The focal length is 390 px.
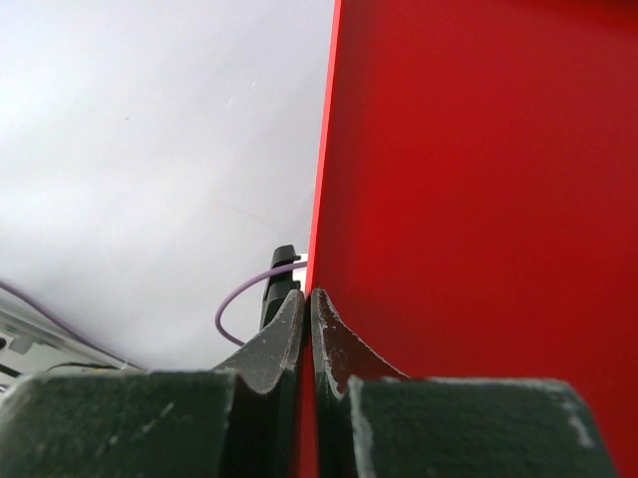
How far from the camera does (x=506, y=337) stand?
0.164 meters

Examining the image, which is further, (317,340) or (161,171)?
(161,171)

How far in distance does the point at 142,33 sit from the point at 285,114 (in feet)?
0.922

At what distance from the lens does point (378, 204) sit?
158 mm

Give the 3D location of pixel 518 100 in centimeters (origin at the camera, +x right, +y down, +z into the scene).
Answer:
(9.0, -6.4, 17.4)

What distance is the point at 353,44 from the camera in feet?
0.526

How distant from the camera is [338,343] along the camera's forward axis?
0.298 feet

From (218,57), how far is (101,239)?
41.6 cm

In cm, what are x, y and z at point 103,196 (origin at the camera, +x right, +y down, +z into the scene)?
(-40.9, -8.7, 73.4)

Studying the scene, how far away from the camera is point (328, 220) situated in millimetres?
154

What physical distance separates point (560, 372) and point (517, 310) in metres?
0.035

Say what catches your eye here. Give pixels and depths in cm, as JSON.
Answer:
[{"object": "lid", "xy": [478, 199], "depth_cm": 16.7}]

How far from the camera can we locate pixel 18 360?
773 mm

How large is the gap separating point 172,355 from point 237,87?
1.983 feet

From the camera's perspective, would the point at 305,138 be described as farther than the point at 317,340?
Yes

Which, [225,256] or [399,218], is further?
[225,256]

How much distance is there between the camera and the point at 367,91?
6.37 inches

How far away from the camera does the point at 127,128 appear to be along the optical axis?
704 mm
